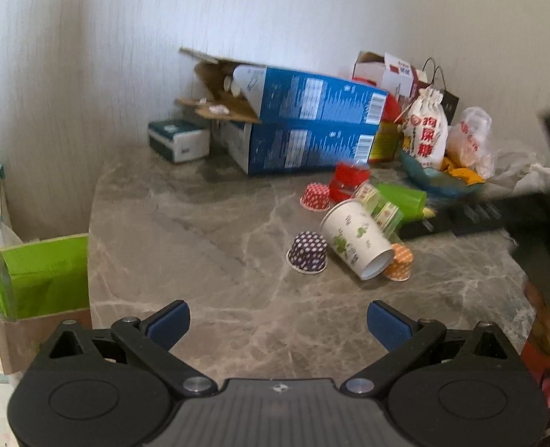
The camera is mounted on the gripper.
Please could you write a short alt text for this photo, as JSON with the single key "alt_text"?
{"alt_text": "A black two-fingered gripper in front of a grey-brown tabletop holding a white cylindrical container, small colourful items, blue boxes and bags."}
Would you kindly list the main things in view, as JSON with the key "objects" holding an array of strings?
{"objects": ["black gripper with blue fingertips", "grey-brown tabletop", "white cylindrical container", "small dark patterned item", "small red items", "blue cardboard boxes", "small white and dark green box", "red and white patterned bag", "clear plastic bag", "bright green bin"]}
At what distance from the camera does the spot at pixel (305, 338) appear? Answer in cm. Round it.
Measured from the camera, the spot at pixel (305, 338) is 24 centimetres away.
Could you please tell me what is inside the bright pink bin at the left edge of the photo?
The bin at the left edge is actually bright green, not pink, and its contents can't be made out clearly.
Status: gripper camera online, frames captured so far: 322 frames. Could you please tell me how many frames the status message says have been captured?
322 frames
